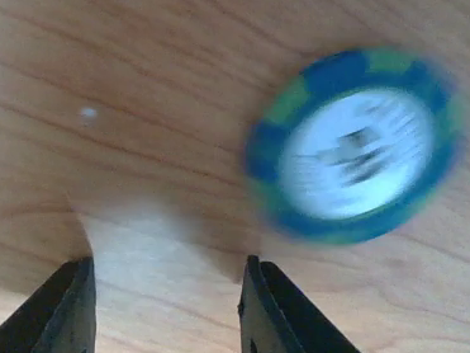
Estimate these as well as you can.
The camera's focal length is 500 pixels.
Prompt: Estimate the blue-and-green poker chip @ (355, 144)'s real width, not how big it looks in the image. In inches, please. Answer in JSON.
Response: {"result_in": 1.6}

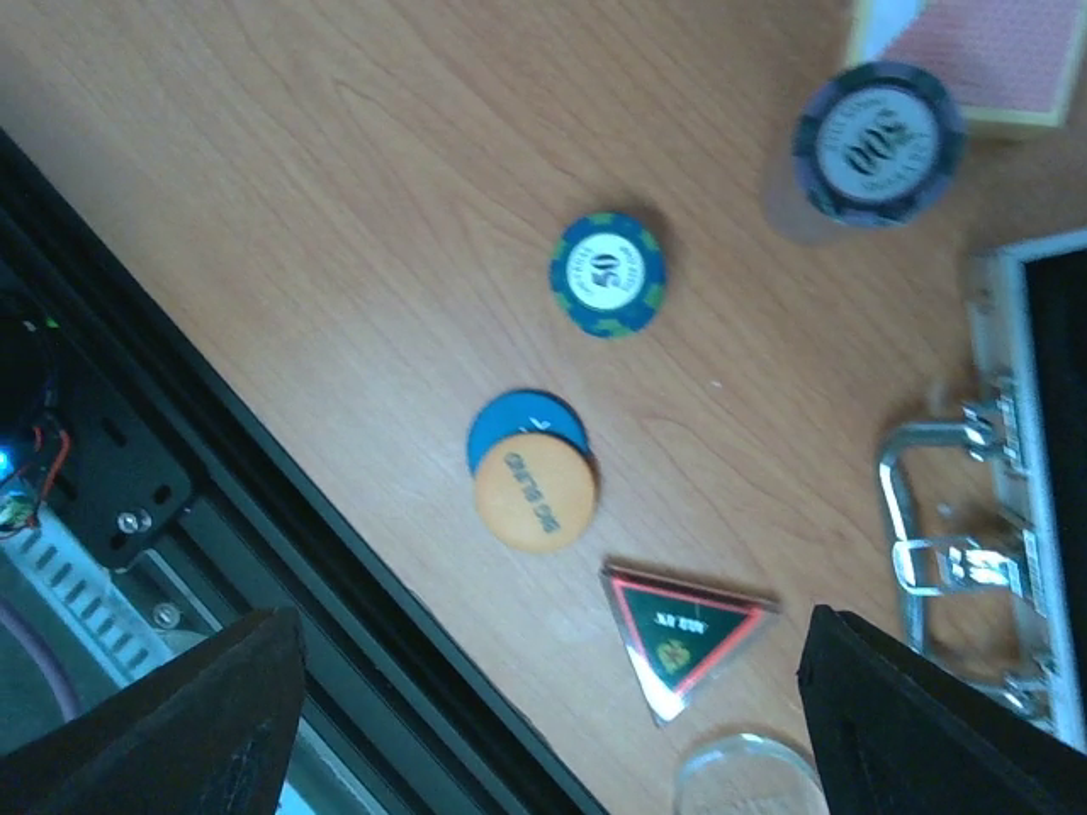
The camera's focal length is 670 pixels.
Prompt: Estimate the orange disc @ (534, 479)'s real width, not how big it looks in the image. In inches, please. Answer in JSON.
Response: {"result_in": 1.9}

